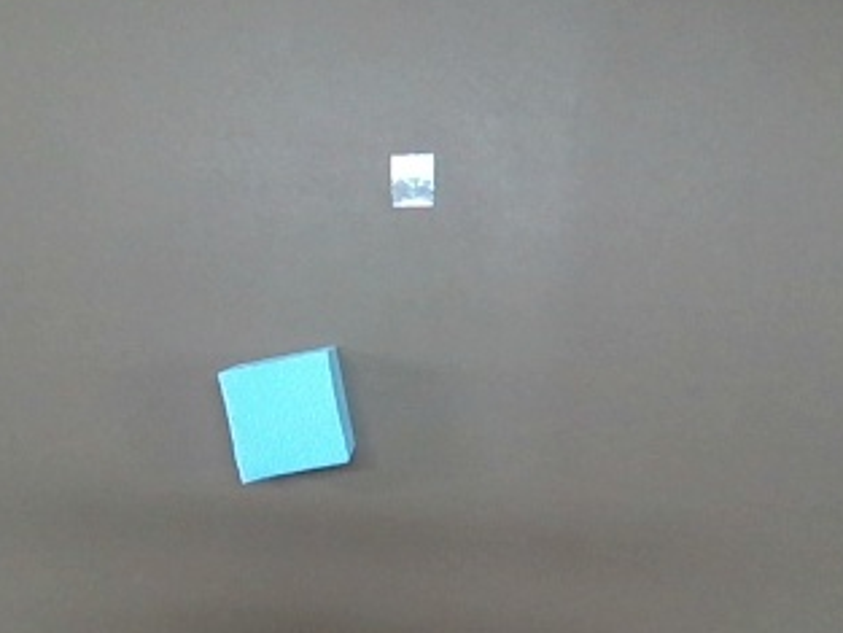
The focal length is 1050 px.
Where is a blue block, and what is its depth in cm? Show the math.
Pixel: (289, 421)
Edge pixels: (230, 426), (347, 403)
Size in the image = sqrt((347 - 230)^2 + (426 - 403)^2) = 119 px
True size: about 6.2 cm
Depth = focal length * true size / size in the image = 1050 * 6.2 / 119 = 54.7 cm
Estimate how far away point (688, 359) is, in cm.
59.5
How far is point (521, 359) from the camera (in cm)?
59.8
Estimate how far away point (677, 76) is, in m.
0.58
